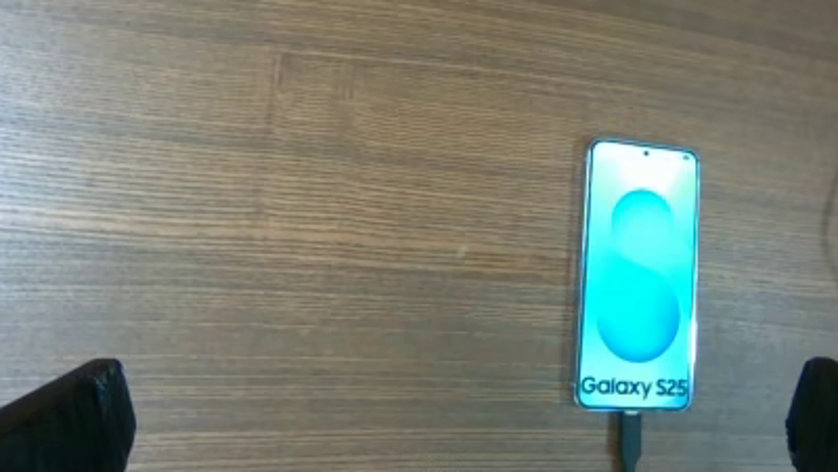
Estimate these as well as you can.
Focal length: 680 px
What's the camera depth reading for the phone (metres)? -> 0.384 meters
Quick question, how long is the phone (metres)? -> 0.146 meters
